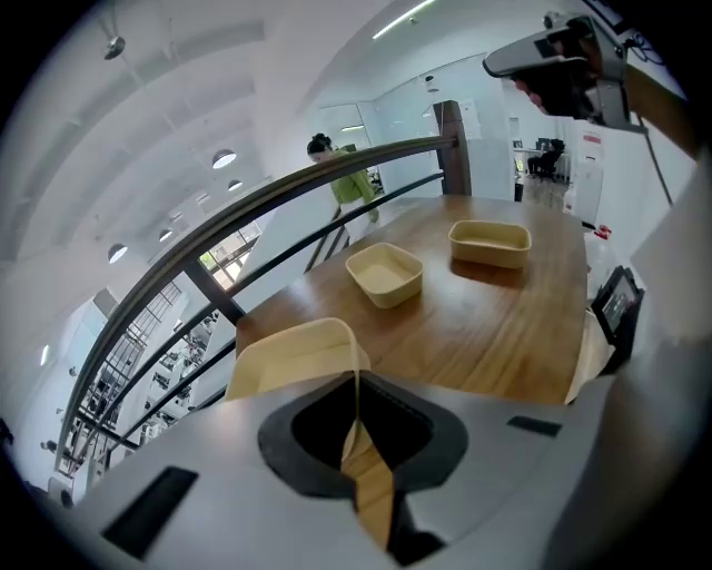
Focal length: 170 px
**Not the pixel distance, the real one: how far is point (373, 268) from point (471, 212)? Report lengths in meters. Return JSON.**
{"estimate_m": 0.421}

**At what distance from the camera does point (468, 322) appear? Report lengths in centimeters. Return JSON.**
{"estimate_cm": 21.3}

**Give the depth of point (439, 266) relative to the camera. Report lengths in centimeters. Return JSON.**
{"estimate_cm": 32.4}

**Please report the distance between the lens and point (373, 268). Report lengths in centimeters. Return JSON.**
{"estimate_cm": 38.0}

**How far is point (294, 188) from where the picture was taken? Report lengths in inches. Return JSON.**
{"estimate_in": 19.5}

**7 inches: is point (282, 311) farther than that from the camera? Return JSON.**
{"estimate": true}

